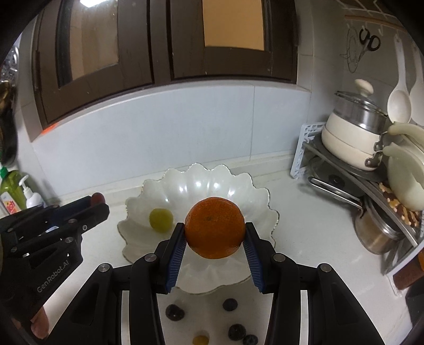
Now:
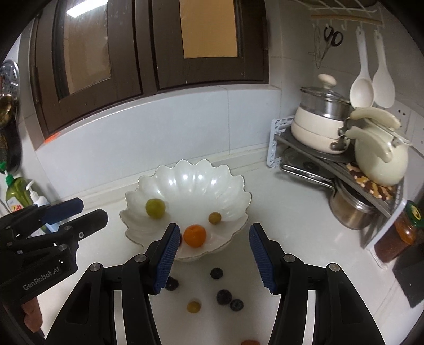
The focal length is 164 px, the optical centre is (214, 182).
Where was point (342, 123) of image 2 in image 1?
[378, 136]
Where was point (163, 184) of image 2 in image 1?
[171, 191]
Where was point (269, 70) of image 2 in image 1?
[298, 70]
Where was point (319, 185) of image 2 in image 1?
[346, 203]
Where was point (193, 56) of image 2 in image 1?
[215, 45]
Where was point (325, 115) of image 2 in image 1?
[360, 125]
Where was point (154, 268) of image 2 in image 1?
on the gripper
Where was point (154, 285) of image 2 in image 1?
on the gripper
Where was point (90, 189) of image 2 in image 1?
[89, 189]
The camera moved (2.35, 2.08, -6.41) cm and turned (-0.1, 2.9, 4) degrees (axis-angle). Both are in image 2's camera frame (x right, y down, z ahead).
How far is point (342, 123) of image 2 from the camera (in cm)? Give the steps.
Same point in image 1: (378, 136)
Lens distortion: too large to triangulate
Depth ≈ 27.9 cm
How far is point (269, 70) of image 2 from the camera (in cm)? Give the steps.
Same point in image 1: (298, 70)
Lens distortion: too large to triangulate
Depth ≈ 43.3 cm
